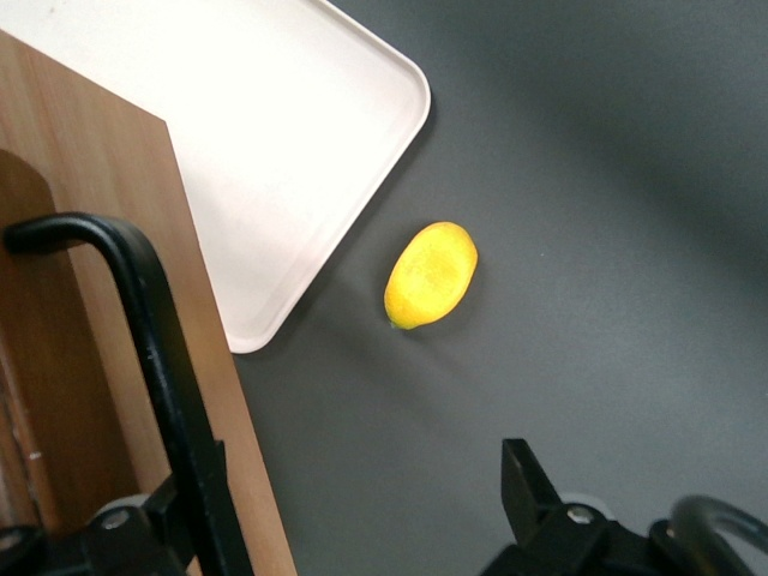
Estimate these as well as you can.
1. What is the full left/right, up/down, forward/back move of the jaws toward the handle at <156, 360>, in centimeters? Round it.
Left: 4 cm, up: 4 cm and back: 4 cm.
